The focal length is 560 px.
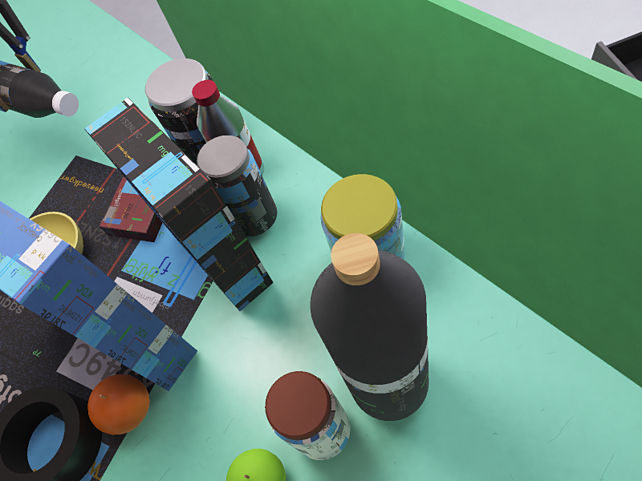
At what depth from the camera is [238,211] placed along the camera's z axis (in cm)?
68.1

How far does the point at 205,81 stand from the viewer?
662 mm

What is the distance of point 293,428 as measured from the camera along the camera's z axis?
486 millimetres

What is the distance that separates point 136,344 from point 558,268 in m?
0.709

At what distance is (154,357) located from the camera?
1.981 feet

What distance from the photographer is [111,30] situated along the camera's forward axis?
101.0 cm

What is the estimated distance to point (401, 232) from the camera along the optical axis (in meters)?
0.625

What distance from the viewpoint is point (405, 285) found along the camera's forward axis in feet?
1.286

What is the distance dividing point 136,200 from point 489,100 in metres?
0.508

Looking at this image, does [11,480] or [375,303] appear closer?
[375,303]

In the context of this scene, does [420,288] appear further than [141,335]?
No

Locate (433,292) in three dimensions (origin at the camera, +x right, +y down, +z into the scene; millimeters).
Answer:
(134, 62, 661)

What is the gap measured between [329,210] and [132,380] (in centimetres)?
29.3

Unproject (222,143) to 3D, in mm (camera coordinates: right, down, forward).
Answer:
(-114, -112, 644)

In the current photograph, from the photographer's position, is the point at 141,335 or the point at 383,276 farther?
the point at 141,335

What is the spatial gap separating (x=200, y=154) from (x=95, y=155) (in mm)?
311

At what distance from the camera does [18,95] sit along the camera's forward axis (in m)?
0.705
